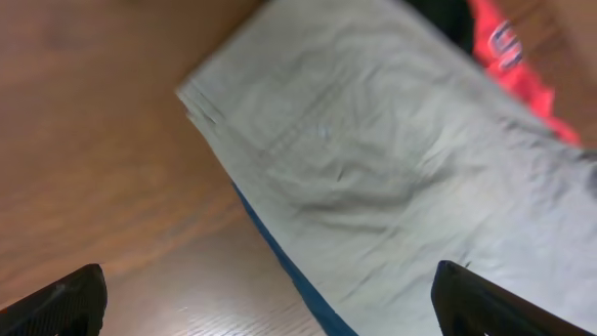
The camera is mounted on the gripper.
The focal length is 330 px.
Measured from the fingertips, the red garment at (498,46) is 0.44 m away.
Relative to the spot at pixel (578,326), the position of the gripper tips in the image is higher.
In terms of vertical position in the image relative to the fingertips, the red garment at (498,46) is further up.
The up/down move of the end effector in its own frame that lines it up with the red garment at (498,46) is 0.04 m up.
